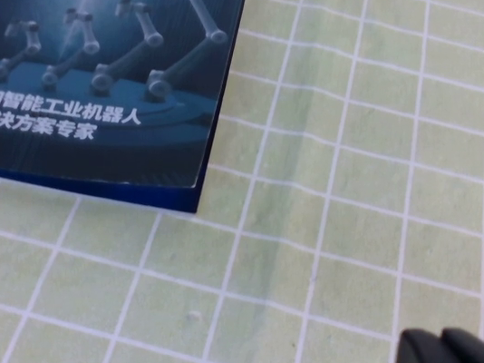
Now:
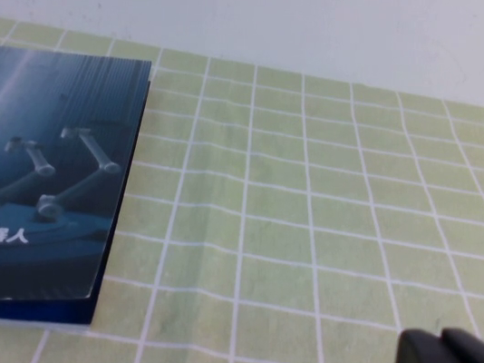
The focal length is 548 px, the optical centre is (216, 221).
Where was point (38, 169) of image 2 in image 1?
[147, 38]
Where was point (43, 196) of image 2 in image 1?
[152, 71]
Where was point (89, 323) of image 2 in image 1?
[194, 211]
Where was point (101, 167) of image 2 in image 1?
[208, 36]
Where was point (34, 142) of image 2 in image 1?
[143, 4]
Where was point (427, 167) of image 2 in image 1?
out of view
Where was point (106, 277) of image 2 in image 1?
[210, 165]
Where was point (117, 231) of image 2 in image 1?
[221, 116]
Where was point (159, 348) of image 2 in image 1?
[254, 238]
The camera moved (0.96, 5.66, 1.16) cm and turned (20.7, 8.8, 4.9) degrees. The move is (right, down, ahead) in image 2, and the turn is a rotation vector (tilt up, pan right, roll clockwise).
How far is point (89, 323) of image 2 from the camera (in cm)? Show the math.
Match in image 1: (194, 211)
Lens distortion: small
Corrected for the turn = (194, 211) rotated by (-20.7, -8.8, -4.9) degrees = (112, 425)
Shift in y = 425 - 323 = 102 px
Pixels from centre = 425 - 221 = 204 px
Depth = (focal length * move down - pixels from centre * move ahead) / shift = (548 * 5.66 - 204 * 1.16) / 102 = (3101.68 - 236.64) / 102 = 2865.04 / 102 = 28.1 cm
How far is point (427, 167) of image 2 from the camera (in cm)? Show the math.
Match in image 1: out of view, so can't triangulate
Depth by eye ~ 46.7 cm
